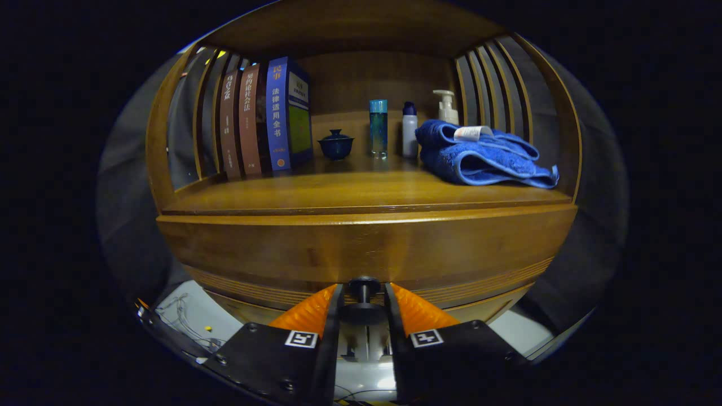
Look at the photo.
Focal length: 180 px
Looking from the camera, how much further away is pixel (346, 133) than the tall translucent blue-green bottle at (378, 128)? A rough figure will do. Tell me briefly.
About 9 centimetres further away.
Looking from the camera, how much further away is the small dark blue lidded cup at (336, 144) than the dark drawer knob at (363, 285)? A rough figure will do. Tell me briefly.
About 19 centimetres further away.
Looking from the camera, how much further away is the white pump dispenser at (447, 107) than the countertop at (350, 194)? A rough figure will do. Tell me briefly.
About 15 centimetres further away.
